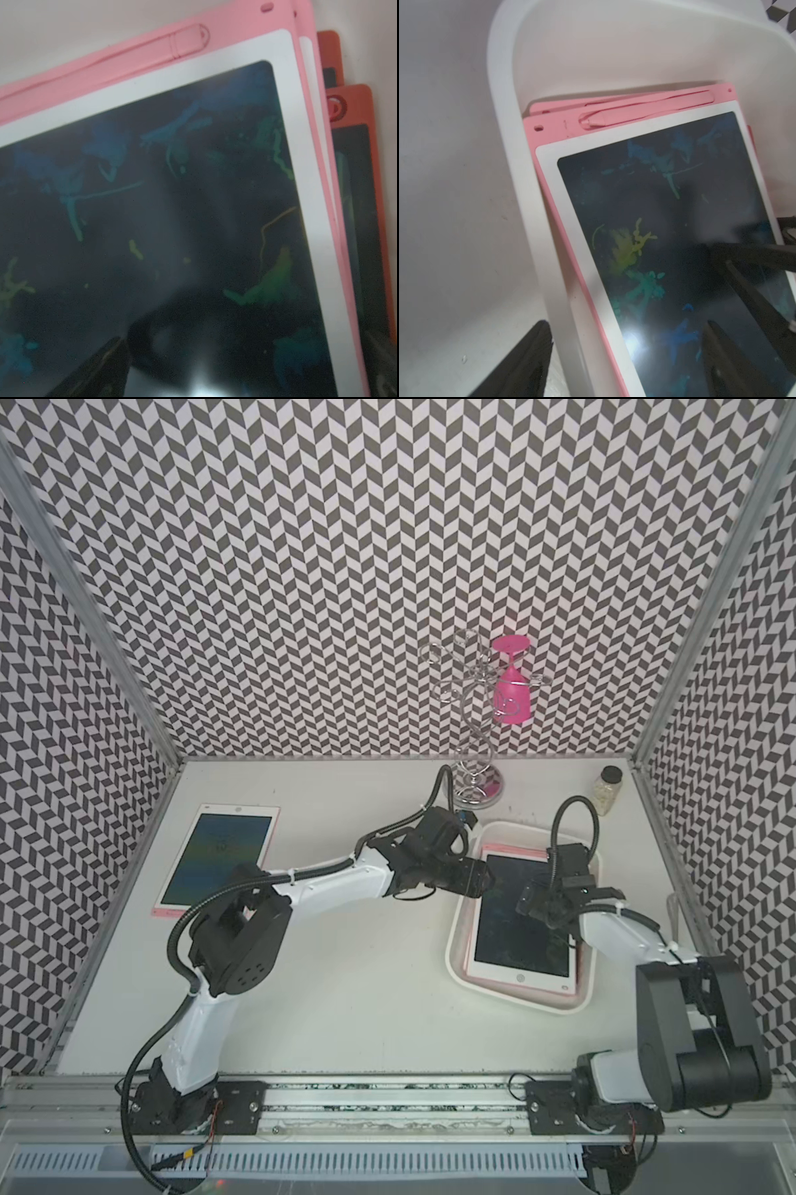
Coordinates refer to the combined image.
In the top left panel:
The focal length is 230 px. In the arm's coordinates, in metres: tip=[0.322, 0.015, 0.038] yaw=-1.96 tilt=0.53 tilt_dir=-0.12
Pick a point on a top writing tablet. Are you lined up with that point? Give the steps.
Top writing tablet: at (114, 216)
Where the gripper would land: (219, 344)
Gap right in the image ≈ -0.044 m
Gap up in the image ≈ 0.048 m
Image right, in the arm's axes = (cos(yaw), sin(yaw)) = (cos(-1.96), sin(-1.96)) = (-0.379, -0.925)
Image up, in the arm's axes = (-sin(yaw), cos(yaw)) = (0.925, -0.379)
Move = gap right · image right + gap up · image up = -0.044 · (-0.379, -0.925) + 0.048 · (0.925, -0.379) = (0.061, 0.023) m
Target = tip + move = (0.322, 0.015) + (0.061, 0.023) = (0.383, 0.038) m
Distance to move = √(0.061² + 0.023²) = 0.065 m
Lined up (within 0.02 m)? 0.065 ≥ 0.02, so no
